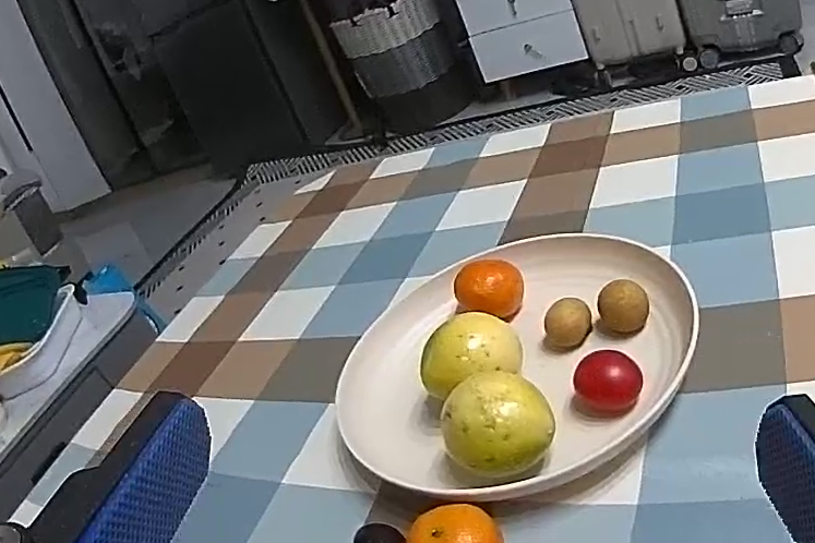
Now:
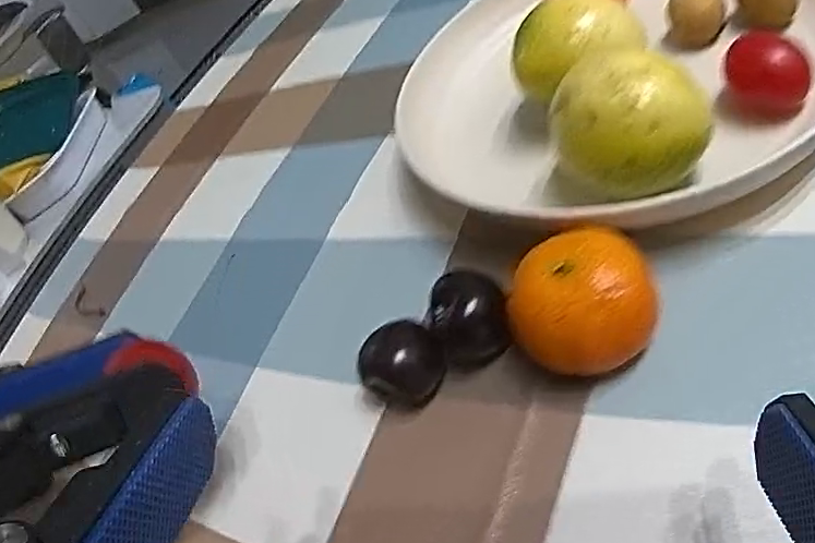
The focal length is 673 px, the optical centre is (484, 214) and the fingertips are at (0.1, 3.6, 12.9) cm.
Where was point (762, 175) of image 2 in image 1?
[590, 464]
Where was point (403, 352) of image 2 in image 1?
out of view
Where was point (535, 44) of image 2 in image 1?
[436, 359]
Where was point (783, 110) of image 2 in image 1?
[616, 410]
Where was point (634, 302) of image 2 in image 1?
out of view
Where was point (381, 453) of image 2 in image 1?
out of view
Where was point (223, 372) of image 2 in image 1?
out of view
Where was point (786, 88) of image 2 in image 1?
[618, 395]
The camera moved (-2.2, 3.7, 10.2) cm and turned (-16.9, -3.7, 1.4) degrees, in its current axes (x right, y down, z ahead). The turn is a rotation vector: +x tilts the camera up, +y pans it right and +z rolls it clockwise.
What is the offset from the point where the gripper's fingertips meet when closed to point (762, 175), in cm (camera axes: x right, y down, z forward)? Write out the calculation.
Same point in image 1: (590, 464)
Lens distortion: too large to triangulate
Depth by eye ≈ 19.5 cm
Right of the camera ≈ 8.6 cm
Down from the camera ≈ -1.2 cm
Offset = (right, down, depth) - fingertips = (8.6, -1.2, 19.5) - (0.1, 3.6, 12.9) = (8.5, -4.8, 6.6) cm
Between the fingers? no
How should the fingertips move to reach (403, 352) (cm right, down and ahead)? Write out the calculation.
Same point in image 1: out of view, so can't triangulate
Depth by eye ≈ 21.0 cm
Right of the camera = (x - centre x) · depth / focal length = (403 - 484) · 21.0 / 673 = -2.5 cm
Down from the camera = (y - centre y) · depth / focal length = (352 - 214) · 21.0 / 673 = 4.3 cm
Offset = (right, down, depth) - fingertips = (-2.5, 4.3, 21.0) - (0.1, 3.6, 12.9) = (-2.6, 0.7, 8.1) cm
Between the fingers? no
